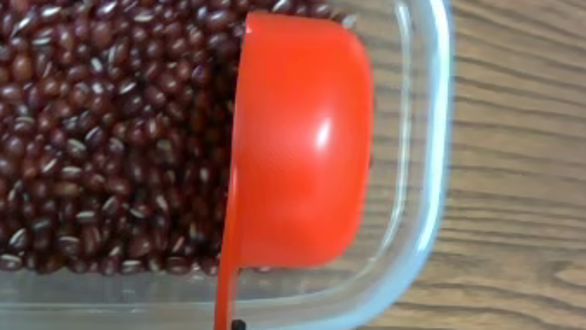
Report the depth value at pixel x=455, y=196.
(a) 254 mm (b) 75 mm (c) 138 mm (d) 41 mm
a

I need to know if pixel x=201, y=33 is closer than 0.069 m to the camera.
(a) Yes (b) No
b

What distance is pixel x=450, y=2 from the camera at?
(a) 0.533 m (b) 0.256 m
b

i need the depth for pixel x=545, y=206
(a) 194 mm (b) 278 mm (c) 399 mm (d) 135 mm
b

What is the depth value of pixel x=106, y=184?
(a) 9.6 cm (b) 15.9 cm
b

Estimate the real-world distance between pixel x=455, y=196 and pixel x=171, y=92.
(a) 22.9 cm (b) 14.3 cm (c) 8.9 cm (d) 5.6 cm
b

